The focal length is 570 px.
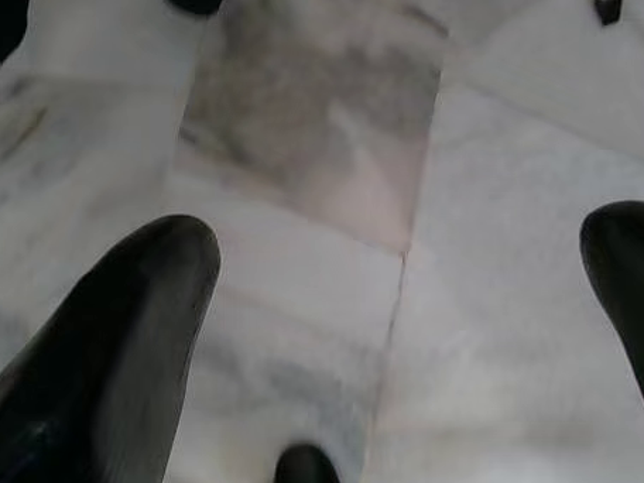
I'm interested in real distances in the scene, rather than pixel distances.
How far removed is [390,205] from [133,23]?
428 mm

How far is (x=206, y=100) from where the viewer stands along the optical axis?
2.360 ft

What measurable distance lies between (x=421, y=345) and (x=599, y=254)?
576 mm

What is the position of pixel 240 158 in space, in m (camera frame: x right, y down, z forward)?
(-0.101, -0.102, 0.704)

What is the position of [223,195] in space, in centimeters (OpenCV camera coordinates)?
(-12.1, -5.6, 70.0)

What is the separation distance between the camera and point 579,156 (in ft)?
2.20

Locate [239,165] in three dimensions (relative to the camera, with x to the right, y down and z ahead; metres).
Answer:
(-0.102, -0.093, 0.703)

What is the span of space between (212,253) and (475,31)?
0.68m

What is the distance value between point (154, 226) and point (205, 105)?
0.66 m

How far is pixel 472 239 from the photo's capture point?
0.67 m

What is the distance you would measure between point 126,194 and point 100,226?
5.2 centimetres

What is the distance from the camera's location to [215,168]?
0.71m

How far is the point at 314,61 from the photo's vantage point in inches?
27.93

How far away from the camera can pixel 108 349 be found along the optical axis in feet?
0.20

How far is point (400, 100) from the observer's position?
69.4 centimetres

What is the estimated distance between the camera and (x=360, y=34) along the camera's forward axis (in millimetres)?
708

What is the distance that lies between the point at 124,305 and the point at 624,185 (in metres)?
0.71

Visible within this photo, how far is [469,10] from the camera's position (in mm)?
700
